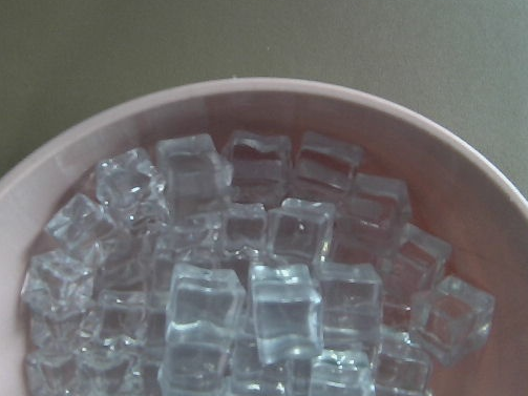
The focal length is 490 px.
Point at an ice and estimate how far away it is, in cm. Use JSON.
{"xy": [452, 315], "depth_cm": 18.1}
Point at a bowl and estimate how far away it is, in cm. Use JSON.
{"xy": [527, 376], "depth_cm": 16.5}
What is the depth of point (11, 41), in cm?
21.5
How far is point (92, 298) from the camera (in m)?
0.18
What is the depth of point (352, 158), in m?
0.18
